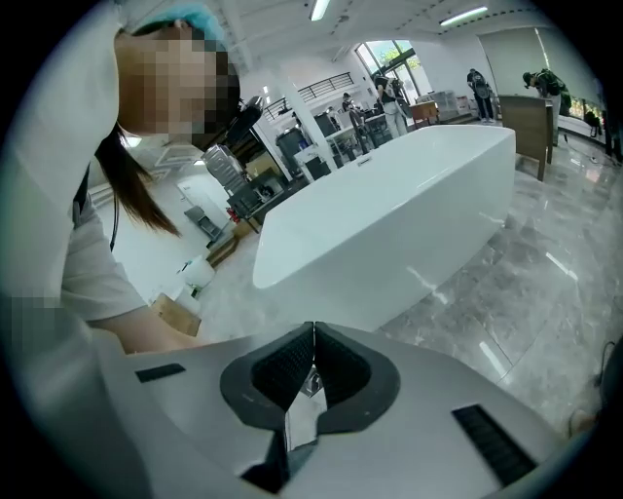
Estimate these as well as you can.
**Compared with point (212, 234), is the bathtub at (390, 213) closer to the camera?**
Yes.

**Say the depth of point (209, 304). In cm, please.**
That's 182 cm.

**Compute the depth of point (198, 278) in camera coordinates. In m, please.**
It's roughly 2.34 m from the lens.

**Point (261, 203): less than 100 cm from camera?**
No.

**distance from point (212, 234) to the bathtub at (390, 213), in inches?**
Roughly 173 in.

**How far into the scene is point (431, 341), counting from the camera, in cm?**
48 cm from the camera.

